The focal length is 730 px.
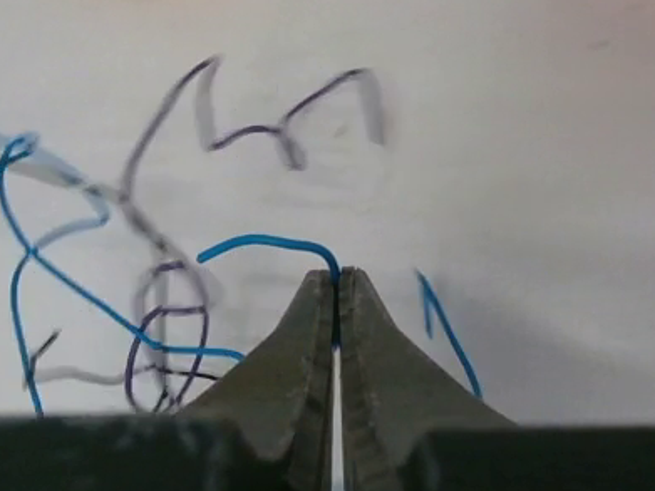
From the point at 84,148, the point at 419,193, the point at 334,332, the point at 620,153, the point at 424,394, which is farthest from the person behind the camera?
the point at 84,148

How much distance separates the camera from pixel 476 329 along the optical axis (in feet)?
0.717

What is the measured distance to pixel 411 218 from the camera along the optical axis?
233 millimetres

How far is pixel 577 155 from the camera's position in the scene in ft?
0.700

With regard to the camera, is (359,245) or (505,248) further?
(359,245)

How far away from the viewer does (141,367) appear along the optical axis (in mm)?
268

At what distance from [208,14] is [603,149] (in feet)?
0.530

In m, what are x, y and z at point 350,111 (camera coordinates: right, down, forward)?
(0.008, -0.047, 0.249)

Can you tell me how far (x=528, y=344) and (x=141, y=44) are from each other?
19.5 centimetres

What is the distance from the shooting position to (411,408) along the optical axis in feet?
0.261

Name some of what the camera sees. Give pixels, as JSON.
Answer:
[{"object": "blue cable", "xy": [262, 242]}]

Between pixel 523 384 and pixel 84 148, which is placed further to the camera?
pixel 84 148

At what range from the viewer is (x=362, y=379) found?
0.292 feet

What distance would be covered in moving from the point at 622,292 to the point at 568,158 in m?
0.042

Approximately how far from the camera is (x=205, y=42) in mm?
282

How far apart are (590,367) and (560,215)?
0.045 m

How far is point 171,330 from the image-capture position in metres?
0.265

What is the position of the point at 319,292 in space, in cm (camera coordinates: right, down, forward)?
(-0.1, 0.8, 12.9)
